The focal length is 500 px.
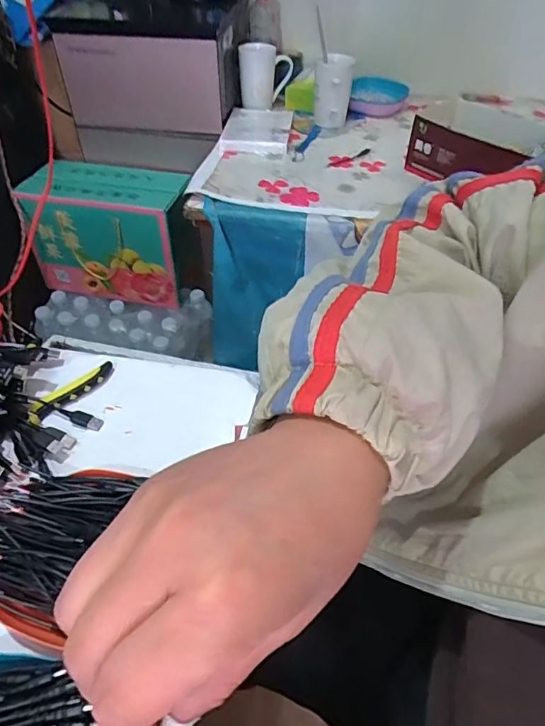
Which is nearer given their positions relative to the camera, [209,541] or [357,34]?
[209,541]

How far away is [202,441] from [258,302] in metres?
0.440

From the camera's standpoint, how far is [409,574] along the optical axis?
0.310 metres

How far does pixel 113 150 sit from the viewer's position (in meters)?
1.028

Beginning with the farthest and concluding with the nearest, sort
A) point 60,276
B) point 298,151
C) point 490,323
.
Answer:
point 60,276 → point 298,151 → point 490,323

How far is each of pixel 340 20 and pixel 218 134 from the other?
300 millimetres

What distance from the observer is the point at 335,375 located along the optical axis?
0.691 ft

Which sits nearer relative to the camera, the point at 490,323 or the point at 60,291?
the point at 490,323

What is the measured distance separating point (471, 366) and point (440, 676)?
212 millimetres

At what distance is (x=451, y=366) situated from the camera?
0.208 metres

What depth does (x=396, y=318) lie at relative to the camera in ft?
0.694

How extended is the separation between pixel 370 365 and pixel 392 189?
70.7 cm

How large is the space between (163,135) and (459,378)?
0.930 m

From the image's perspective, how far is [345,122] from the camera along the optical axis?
993 mm

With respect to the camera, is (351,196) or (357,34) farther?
(357,34)

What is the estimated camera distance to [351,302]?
0.221 meters

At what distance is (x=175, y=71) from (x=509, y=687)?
0.963 metres

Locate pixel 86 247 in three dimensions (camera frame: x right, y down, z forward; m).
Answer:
(-0.377, -0.235, 1.012)

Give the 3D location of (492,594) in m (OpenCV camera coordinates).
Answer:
(0.108, 0.114, 0.245)

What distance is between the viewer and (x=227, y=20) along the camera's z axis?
0.952 m

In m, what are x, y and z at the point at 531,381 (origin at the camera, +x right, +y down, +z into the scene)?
(0.130, 0.009, 0.250)

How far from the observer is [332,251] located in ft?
2.555

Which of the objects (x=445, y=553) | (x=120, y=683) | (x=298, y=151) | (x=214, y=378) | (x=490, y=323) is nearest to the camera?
(x=120, y=683)
